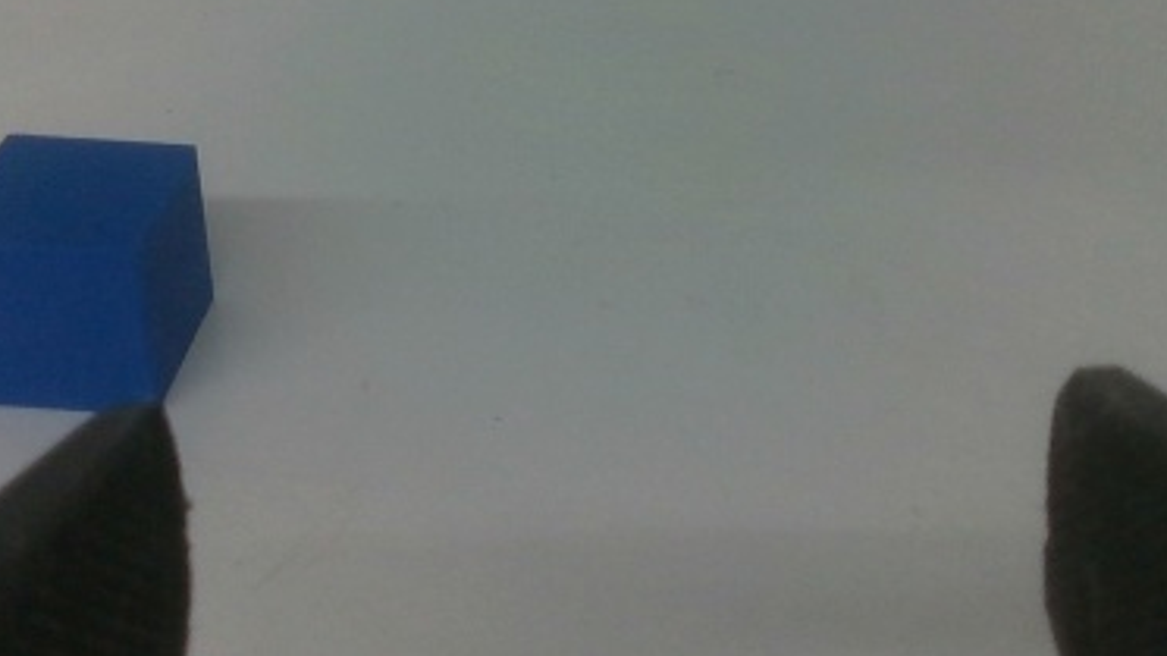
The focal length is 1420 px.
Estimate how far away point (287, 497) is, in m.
0.34
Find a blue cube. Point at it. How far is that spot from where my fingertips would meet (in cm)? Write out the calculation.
Where the fingertips would meet: pixel (643, 474), depth ≈ 11.9 cm
Blue cube: pixel (64, 240), depth ≈ 34.1 cm
Ahead = object depth − fingertip depth = 34.1 − 11.9 = 22.2 cm
Right of the fingertips ≈ -13.2 cm
Down from the fingertips ≈ -0.3 cm
Total distance = √(ahead² + right² + down²) = √(22.2² + (-13.2)² + (-0.3)²) = 25.8 cm
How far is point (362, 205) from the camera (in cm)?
45.2
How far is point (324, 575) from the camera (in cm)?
31.8
